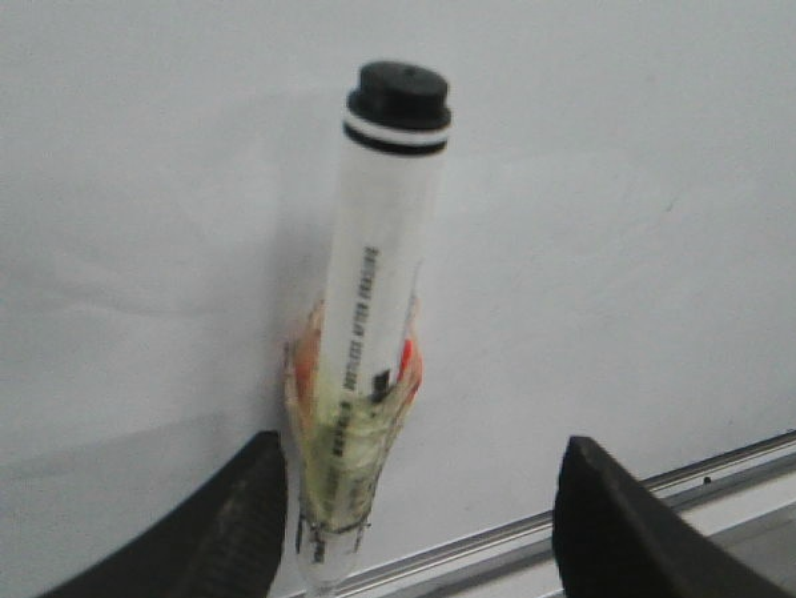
Operator: Across and up/down, how far is the marker at pixel [380, 293] from where the TCP is pointing? Measure in cm. Round it.
Robot: 1 to the left, 3 up
